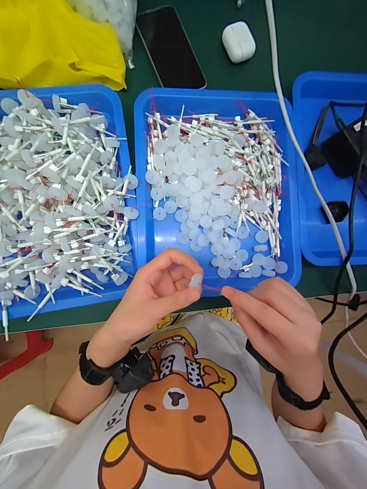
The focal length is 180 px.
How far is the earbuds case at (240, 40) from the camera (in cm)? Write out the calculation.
Opposite edges: (230, 24), (246, 60)
True span: about 6.9 cm
Span in the image = sqrt((246 - 230)^2 + (60 - 24)^2) = 39 px
Depth = focal length * true span / span in the image = 180 * 6.9 / 39 = 31.8 cm
